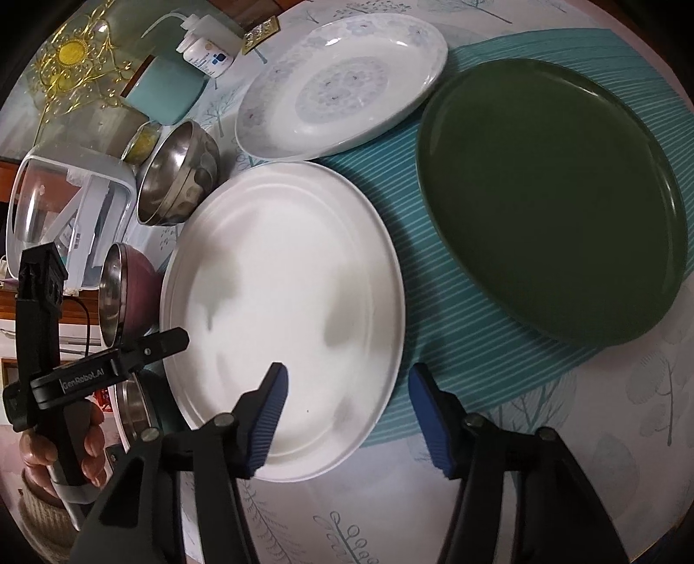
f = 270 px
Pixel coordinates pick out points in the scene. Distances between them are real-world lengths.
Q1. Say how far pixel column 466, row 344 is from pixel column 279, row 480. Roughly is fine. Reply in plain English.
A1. The distance separating pixel column 466, row 344 and pixel column 279, row 480 is roughly 14 centimeters.

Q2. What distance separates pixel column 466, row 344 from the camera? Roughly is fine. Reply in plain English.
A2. Pixel column 466, row 344 is at a depth of 12 centimeters.

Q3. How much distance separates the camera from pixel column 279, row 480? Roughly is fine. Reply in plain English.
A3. Pixel column 279, row 480 has a depth from the camera of 14 centimeters.

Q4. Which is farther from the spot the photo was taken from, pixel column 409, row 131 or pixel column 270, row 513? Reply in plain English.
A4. Between pixel column 270, row 513 and pixel column 409, row 131, the one that lies farther from the camera is pixel column 270, row 513.

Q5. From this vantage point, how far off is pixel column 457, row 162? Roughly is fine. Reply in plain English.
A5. The distance from the camera to pixel column 457, row 162 is 12 centimeters.

